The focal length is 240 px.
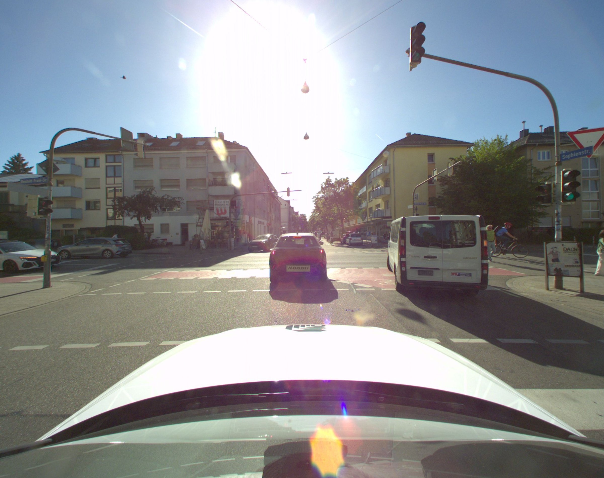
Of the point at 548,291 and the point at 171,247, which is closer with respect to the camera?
the point at 548,291

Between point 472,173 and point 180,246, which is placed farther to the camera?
point 180,246

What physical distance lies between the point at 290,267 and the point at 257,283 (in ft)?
3.98

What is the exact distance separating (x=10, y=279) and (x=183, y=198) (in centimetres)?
2210

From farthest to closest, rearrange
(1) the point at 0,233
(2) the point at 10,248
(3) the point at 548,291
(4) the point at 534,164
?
(4) the point at 534,164
(1) the point at 0,233
(2) the point at 10,248
(3) the point at 548,291

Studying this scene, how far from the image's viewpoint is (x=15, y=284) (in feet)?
29.4

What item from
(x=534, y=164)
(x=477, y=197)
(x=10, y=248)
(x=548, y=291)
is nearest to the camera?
(x=548, y=291)

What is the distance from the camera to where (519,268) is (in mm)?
10056

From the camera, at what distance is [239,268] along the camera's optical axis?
36.1 feet

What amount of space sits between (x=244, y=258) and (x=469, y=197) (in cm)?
2423

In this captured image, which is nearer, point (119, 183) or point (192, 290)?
point (192, 290)

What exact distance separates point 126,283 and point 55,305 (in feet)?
8.18

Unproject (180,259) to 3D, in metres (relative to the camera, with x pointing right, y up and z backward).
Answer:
(-7.63, -1.23, -15.38)

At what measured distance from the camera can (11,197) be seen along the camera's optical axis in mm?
30977

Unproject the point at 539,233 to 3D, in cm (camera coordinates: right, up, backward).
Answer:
(2260, 50, -2315)

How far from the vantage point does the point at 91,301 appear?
612 cm

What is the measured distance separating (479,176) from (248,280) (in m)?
25.6

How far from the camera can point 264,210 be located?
148 ft

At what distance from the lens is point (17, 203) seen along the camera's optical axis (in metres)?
31.0

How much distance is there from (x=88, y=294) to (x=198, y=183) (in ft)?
87.6

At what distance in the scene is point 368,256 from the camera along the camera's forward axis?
14.4m

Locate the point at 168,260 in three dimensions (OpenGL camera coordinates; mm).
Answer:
(-7935, -1242, -14527)

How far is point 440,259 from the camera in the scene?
18.0ft
